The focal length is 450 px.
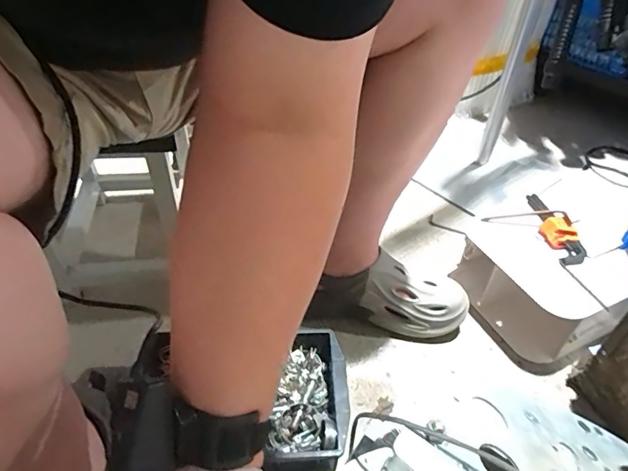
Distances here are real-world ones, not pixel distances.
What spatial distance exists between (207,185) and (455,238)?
673 mm

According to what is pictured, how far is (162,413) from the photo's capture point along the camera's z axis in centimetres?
28.1

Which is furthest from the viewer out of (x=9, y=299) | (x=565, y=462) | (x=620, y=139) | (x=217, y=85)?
(x=620, y=139)

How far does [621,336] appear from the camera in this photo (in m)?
0.53

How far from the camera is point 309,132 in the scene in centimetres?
26.7

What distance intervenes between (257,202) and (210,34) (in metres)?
0.09

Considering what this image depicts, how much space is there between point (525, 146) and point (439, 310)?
2.366 feet

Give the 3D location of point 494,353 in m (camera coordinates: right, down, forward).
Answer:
(0.282, 0.184, 0.660)

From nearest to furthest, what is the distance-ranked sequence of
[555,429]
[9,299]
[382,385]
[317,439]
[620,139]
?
[9,299] → [555,429] → [317,439] → [382,385] → [620,139]

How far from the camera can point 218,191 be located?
281mm

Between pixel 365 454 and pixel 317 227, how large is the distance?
225mm

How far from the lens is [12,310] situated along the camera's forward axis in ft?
0.74

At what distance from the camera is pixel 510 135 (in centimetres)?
116.7

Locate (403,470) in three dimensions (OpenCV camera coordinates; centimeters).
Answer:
(6.5, 17.1, 30.8)

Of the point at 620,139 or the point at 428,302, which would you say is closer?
the point at 428,302

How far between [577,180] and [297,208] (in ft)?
3.34

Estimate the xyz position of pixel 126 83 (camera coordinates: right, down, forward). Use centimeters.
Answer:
(-16.2, -13.2, 42.2)

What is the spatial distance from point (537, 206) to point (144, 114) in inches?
24.85

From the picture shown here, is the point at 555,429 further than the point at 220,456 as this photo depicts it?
Yes

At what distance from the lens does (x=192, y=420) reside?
29.0 centimetres

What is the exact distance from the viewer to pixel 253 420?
0.30m

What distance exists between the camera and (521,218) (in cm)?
75.3

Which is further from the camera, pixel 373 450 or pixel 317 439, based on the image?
pixel 317 439
